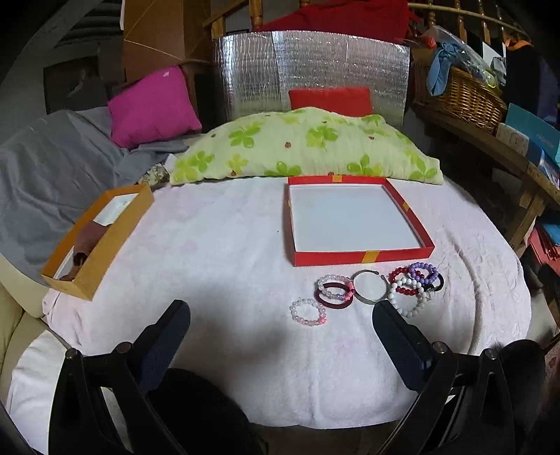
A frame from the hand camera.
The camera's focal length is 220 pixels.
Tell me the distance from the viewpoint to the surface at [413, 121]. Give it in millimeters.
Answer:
Looks like 898 millimeters.
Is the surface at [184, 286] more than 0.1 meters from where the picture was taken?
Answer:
yep
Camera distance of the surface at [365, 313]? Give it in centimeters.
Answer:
28.0 centimeters.
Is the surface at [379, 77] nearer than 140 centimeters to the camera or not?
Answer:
yep
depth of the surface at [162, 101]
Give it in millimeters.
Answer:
Depth: 636 millimeters.
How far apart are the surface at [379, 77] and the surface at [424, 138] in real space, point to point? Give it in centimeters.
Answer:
Roughly 44.6 centimeters.
